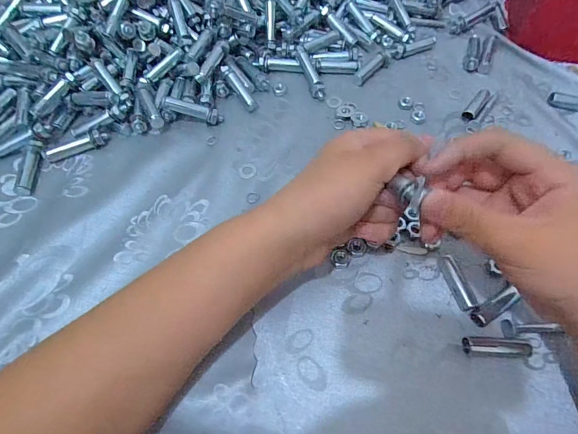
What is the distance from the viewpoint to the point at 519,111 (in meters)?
0.34

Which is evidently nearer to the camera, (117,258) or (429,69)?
(117,258)

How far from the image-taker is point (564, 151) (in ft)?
1.02

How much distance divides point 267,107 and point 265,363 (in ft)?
0.77

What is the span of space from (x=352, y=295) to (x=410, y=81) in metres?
0.24

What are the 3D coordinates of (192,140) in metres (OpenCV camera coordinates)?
(-0.089, -0.071, 0.326)

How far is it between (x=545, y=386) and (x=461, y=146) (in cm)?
16.3

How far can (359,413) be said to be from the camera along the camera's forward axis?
0.21 metres

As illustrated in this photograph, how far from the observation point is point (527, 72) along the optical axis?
0.37m

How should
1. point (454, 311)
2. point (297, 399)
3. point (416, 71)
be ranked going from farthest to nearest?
1. point (416, 71)
2. point (454, 311)
3. point (297, 399)

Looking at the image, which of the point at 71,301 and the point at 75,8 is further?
the point at 75,8

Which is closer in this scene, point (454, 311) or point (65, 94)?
point (454, 311)

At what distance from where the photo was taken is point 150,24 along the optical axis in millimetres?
348

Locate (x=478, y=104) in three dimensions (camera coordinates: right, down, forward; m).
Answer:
(0.183, -0.108, 0.340)

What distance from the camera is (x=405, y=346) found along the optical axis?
0.767ft

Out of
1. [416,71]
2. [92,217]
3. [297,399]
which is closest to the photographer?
[297,399]

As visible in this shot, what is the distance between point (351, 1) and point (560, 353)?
38.4 centimetres

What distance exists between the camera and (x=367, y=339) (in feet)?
0.78

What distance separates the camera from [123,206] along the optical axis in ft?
0.95

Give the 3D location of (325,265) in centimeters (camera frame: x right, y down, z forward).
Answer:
(2.7, 3.6, 26.1)

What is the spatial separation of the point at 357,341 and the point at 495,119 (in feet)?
0.83

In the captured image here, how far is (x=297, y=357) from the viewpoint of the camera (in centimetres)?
23.2

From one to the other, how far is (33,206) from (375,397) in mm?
302
